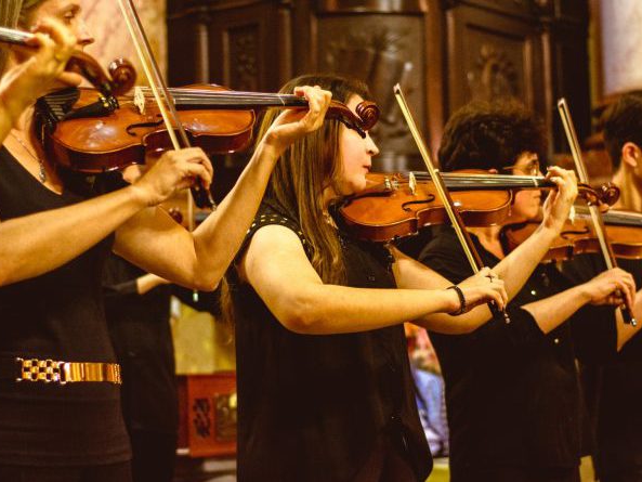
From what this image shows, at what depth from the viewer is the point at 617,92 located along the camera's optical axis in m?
6.24

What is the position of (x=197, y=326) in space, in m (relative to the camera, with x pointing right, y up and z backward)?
(-0.64, -0.44, -5.79)

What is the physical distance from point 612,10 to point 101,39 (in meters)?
2.94

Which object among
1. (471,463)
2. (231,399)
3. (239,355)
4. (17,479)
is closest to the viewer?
(17,479)

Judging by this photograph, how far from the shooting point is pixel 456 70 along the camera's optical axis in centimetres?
602

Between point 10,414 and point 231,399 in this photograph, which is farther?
point 231,399

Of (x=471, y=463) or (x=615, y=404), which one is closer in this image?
(x=471, y=463)

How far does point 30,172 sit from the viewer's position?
6.16ft

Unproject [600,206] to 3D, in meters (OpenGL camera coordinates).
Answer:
(0.79, 0.10, -3.17)

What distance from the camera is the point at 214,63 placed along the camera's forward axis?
6.06 metres

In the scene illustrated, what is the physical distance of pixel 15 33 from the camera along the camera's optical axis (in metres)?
1.56

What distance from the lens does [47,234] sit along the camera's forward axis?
67.1 inches

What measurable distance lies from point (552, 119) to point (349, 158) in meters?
4.41

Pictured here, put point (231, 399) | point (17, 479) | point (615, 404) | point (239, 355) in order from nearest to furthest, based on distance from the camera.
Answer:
point (17, 479) < point (239, 355) < point (615, 404) < point (231, 399)

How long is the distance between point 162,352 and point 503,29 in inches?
137

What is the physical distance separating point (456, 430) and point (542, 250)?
0.51 m

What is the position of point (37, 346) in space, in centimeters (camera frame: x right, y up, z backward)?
(-45, -16, -175)

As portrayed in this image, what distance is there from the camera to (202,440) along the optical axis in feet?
17.6

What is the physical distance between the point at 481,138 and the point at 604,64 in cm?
351

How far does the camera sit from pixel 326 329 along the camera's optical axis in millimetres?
2178

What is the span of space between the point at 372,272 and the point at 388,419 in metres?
0.33

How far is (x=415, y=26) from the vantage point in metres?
5.94
